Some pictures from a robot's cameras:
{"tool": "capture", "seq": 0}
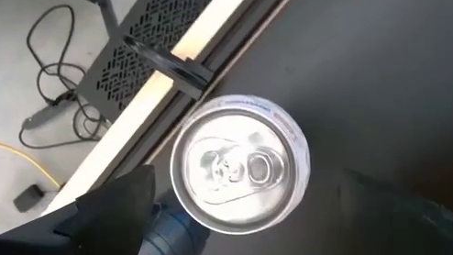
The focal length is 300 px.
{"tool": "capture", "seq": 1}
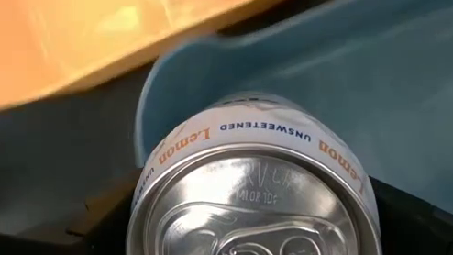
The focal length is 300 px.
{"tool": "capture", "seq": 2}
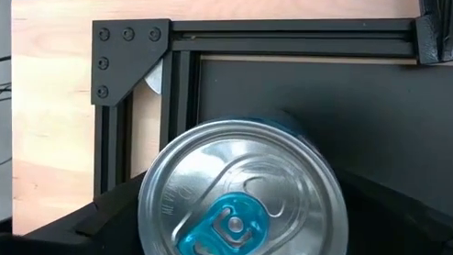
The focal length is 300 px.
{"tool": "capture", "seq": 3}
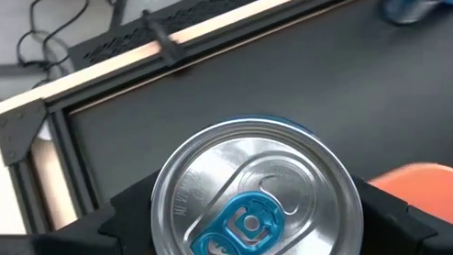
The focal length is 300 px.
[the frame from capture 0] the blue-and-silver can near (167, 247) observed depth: 16 cm.
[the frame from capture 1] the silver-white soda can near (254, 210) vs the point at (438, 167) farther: The point at (438, 167).
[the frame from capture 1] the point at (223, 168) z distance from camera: 7 cm.
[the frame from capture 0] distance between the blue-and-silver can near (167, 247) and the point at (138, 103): 14 cm.
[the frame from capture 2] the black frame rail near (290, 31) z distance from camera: 18 cm.
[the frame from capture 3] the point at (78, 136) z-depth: 34 cm.
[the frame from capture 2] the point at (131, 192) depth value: 8 cm.
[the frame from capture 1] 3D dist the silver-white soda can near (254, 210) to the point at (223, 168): 1 cm.
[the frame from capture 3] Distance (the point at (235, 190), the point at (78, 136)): 32 cm.
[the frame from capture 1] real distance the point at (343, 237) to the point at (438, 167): 19 cm.
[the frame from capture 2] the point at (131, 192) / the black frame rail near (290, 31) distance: 14 cm.
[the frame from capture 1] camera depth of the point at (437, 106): 21 cm.
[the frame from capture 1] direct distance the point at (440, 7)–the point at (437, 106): 7 cm.
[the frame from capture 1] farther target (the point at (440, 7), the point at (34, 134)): The point at (34, 134).
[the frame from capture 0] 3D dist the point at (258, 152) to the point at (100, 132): 116 cm.
